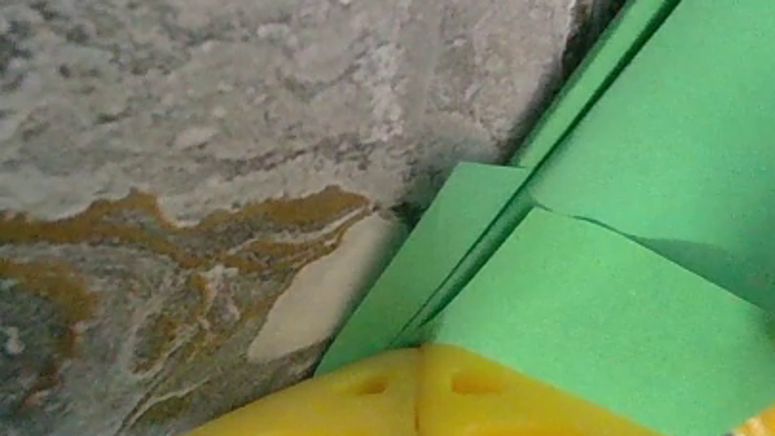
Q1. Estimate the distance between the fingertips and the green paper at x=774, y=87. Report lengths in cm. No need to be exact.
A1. 6 centimetres

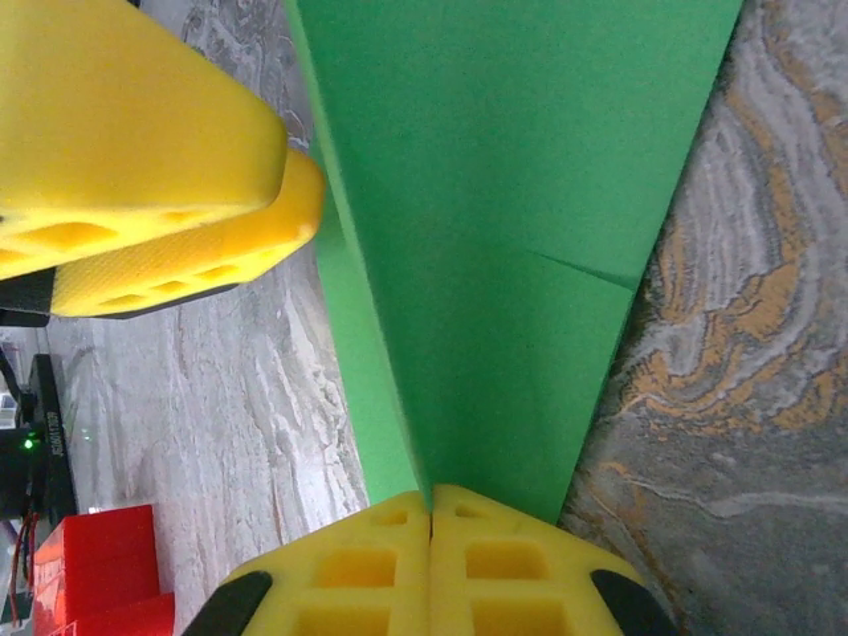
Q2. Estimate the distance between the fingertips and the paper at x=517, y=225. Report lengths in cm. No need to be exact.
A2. 5 centimetres

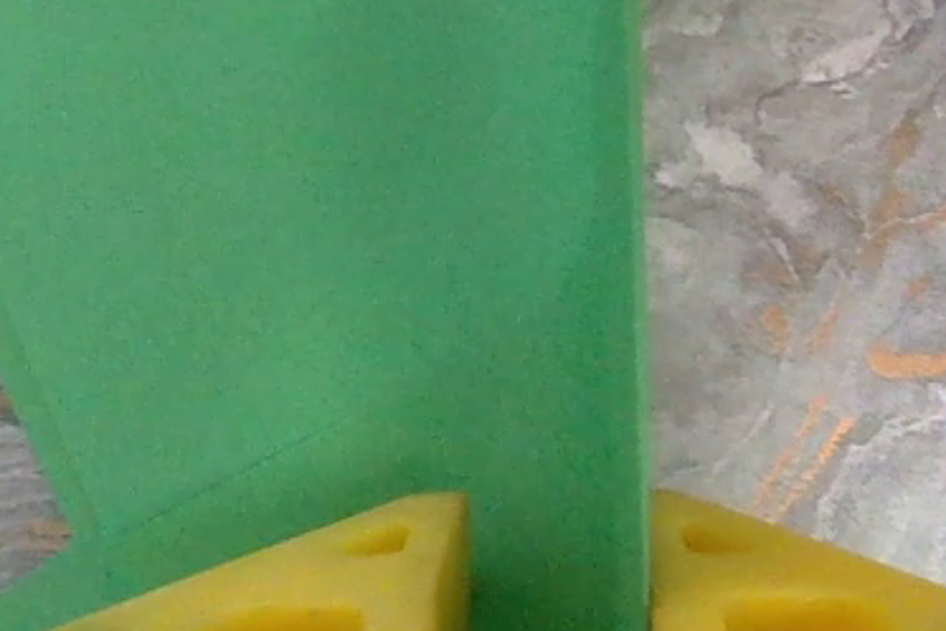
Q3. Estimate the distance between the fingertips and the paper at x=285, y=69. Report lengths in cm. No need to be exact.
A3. 6 centimetres

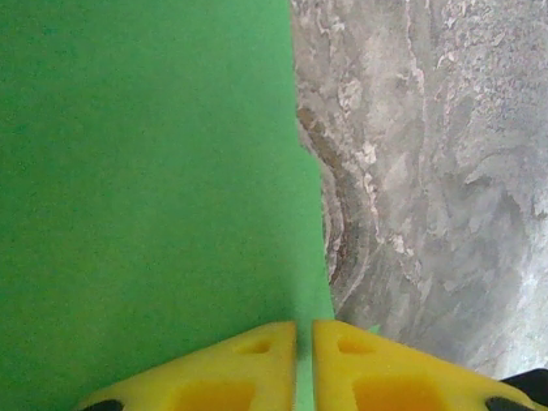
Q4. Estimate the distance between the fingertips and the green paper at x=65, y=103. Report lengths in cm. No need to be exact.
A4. 6 centimetres

